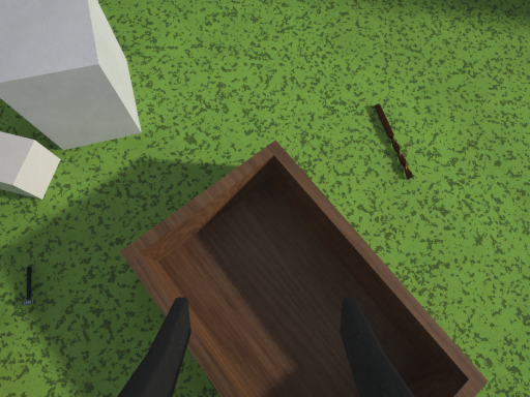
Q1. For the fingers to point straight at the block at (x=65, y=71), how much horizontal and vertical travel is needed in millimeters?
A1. left 102 millimetres, then up 88 millimetres

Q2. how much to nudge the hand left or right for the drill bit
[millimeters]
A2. right 95 millimetres

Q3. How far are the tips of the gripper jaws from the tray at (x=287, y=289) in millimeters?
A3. 92 millimetres

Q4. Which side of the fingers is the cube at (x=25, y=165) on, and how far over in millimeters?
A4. left 146 millimetres

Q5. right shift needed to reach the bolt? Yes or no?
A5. no

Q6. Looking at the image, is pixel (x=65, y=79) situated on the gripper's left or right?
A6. left

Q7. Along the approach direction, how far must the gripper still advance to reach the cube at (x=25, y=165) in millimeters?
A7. 94 millimetres

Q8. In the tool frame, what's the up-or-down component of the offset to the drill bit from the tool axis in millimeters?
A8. up 42 millimetres

